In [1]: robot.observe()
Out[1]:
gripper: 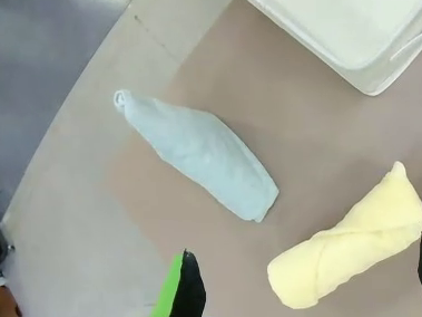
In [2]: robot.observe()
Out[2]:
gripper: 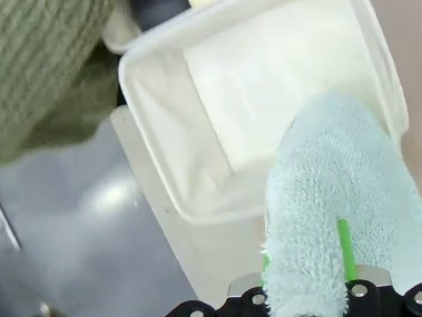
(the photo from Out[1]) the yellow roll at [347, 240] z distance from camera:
17.7 inches
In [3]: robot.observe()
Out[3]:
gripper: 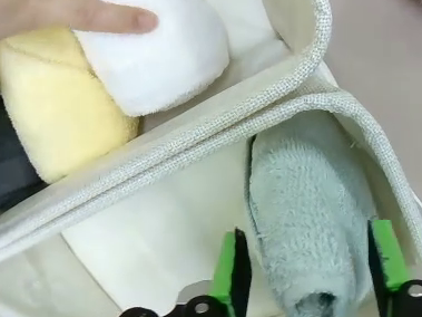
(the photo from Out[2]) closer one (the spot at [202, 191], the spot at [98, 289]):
The spot at [202, 191]
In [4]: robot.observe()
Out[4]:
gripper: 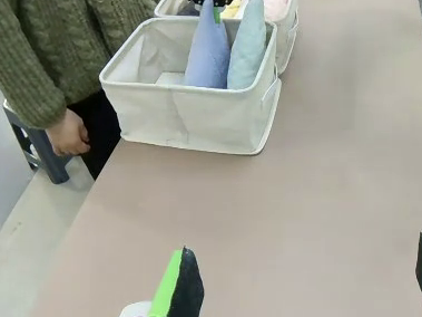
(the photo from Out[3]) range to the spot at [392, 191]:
6.6 inches
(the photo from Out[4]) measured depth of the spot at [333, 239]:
22.3 inches
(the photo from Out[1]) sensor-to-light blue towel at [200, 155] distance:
20.0 inches
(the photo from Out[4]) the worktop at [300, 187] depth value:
25.1 inches
